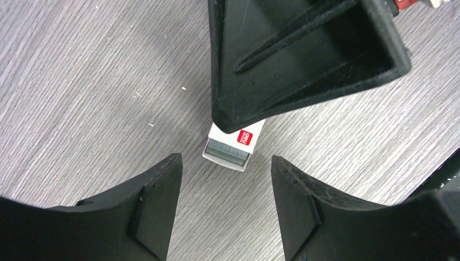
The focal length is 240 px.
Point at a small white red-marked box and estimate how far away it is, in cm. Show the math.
Pixel: (229, 148)
Endpoints: (210, 131), (254, 146)
Apparent span = √((254 - 210)² + (146 - 131)²) = 46 px
True span ≈ 3.0 cm
Depth = focal length · true span / apparent span = 240 · 3.0 / 46 = 15.7 cm
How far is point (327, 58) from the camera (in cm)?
7.6
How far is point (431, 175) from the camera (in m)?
0.165
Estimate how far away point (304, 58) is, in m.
0.079
